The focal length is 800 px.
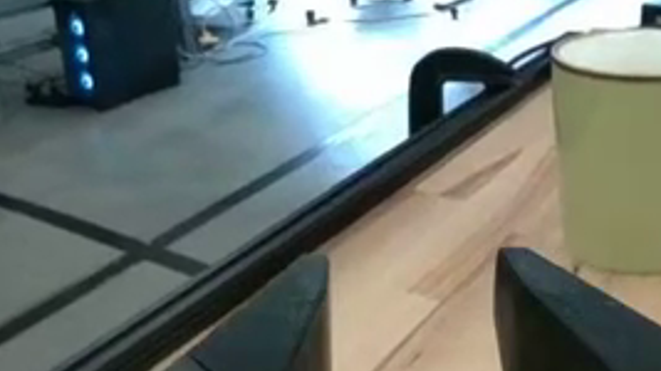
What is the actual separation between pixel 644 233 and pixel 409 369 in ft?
0.499

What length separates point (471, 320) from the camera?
1.379 feet

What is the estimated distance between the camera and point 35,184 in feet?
8.987

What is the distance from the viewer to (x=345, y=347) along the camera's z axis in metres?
0.408

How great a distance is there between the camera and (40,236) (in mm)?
2374

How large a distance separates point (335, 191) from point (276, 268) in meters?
0.085

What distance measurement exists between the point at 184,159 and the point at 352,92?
86.7 cm

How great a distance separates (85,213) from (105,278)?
0.438 meters

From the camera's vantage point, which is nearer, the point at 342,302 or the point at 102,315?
the point at 342,302

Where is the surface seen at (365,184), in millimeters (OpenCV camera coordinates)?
(24, -1, 551)

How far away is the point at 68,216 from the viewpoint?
249.0 centimetres

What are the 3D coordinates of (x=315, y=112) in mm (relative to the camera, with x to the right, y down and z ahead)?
(-60, -293, 3201)

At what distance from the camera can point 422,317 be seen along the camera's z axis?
1.397 ft

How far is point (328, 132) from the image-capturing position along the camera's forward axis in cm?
302.0

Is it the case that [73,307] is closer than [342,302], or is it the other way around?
[342,302]

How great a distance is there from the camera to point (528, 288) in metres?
0.092

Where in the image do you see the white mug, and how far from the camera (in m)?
[642,157], 0.408 m

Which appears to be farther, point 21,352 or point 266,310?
point 21,352
